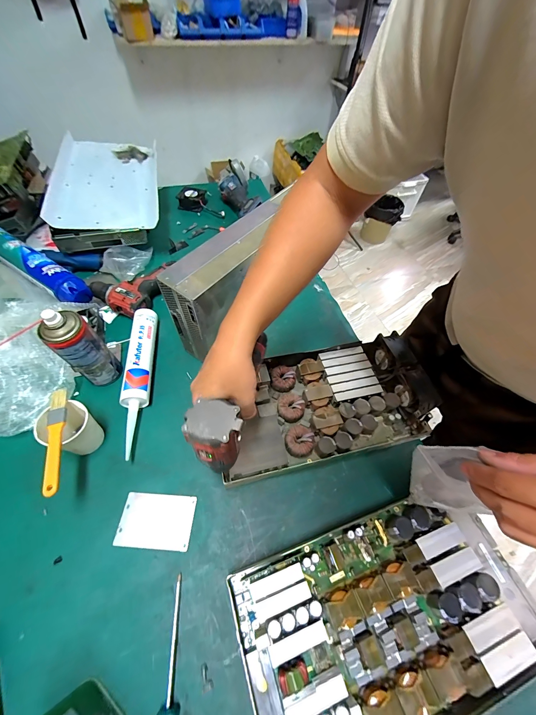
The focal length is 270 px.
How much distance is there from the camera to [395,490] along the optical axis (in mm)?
458

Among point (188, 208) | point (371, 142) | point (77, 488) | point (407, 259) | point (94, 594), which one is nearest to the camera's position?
point (371, 142)

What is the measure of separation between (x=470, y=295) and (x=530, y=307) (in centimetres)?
7.5

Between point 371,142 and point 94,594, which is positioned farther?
point 94,594

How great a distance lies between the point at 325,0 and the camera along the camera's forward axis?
1.61 meters

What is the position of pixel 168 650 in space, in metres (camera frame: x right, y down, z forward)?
(-0.123, 0.361, 0.337)

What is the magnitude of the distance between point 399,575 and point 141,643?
1.115 feet

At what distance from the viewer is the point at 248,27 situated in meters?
1.60

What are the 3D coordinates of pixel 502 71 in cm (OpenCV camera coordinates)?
(14.7, -17.9, 17.1)

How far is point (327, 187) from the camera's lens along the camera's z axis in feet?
1.02

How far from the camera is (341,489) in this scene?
453 millimetres

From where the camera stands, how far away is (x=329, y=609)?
1.118 ft

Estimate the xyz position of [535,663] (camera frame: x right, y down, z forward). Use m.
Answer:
(0.315, 0.360, 0.322)

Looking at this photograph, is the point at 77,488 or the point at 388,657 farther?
the point at 77,488

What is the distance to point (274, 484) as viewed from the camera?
460 mm

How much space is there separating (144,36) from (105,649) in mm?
2316

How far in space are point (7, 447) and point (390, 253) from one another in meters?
2.40

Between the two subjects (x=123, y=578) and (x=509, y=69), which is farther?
(x=123, y=578)

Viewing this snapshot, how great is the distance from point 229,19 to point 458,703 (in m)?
2.62

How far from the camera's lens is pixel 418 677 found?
0.31m

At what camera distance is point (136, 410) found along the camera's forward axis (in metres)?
0.49

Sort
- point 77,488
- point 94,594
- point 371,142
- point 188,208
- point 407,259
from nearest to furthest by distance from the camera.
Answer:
point 371,142
point 94,594
point 77,488
point 188,208
point 407,259

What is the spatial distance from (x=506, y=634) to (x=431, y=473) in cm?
20.4
